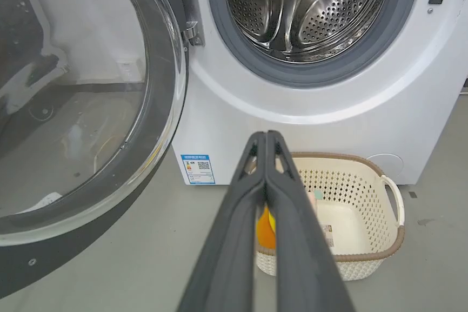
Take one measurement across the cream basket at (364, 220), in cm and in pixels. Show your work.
True size: about 23.9 cm
Edge pixels: (337, 154), (382, 262)
Apparent size = sqrt((382 - 337)^2 + (262 - 154)^2) = 117 px
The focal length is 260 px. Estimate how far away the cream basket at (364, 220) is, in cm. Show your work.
Depth = focal length * true size / apparent size = 260 * 23.9 / 117 = 53.1 cm
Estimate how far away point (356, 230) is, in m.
0.611
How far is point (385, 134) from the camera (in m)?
0.575
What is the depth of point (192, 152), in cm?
62.5
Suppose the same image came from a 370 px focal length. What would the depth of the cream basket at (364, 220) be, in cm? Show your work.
Depth = focal length * true size / apparent size = 370 * 23.9 / 117 = 75.6 cm
